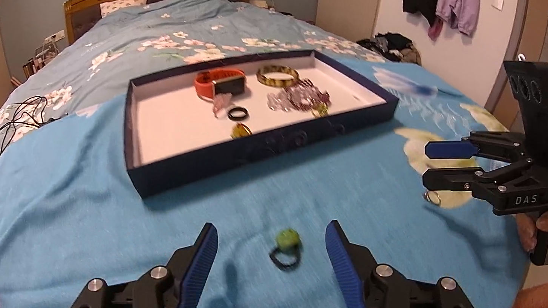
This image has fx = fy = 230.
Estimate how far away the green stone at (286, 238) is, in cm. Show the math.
True size ≈ 1.5 cm
Edge pixels: (276, 243), (299, 234)
Apparent size = √((299 − 276)² + (243 − 234)²) = 25 px
Distance = focal length × true size ÷ apparent size = 230 × 1.5 ÷ 25 = 13.8 cm
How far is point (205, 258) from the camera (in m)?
0.095
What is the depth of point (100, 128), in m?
0.214
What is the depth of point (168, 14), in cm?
128.6
